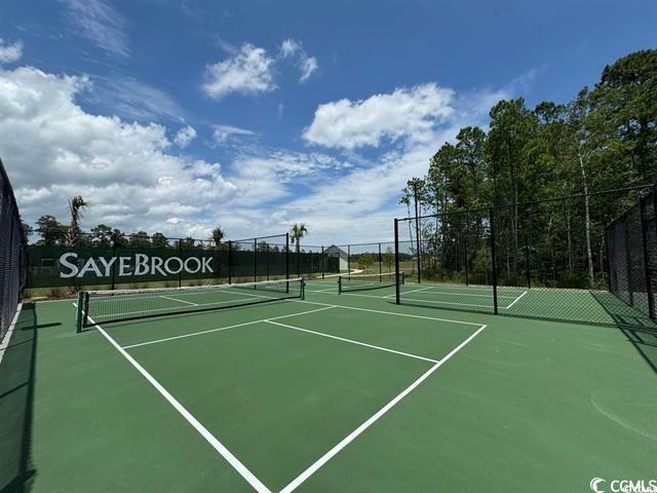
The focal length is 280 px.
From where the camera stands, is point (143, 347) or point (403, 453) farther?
point (143, 347)

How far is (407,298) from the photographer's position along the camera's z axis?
449 inches

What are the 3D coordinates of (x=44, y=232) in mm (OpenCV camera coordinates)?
(-12691, -620, 12500)

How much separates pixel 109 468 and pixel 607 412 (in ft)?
15.2

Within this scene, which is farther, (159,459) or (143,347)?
(143,347)

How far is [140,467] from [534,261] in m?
21.9

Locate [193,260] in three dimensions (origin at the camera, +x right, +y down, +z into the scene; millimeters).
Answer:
(-8042, 826, 16656)

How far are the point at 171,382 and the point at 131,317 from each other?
4.96 metres

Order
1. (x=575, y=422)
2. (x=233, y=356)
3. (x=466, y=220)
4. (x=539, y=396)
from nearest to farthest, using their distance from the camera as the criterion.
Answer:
(x=575, y=422)
(x=539, y=396)
(x=233, y=356)
(x=466, y=220)

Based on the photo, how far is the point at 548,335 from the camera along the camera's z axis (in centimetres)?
578

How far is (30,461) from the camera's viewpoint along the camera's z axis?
225 cm

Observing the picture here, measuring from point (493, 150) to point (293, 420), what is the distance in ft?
70.1

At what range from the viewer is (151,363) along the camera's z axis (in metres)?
4.45

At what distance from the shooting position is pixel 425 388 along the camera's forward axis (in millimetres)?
3447

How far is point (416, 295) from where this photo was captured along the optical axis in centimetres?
1232

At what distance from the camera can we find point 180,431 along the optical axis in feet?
8.57

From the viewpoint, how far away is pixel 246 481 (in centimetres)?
201

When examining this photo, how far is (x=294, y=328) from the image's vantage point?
6707 mm

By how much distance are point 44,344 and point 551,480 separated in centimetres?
796

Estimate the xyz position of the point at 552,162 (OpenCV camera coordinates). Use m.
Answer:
(13.95, -5.20, 17.39)

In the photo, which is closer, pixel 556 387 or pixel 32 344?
pixel 556 387

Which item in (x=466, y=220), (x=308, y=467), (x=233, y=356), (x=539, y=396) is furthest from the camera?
(x=466, y=220)

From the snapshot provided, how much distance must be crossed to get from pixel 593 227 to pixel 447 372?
19034 mm
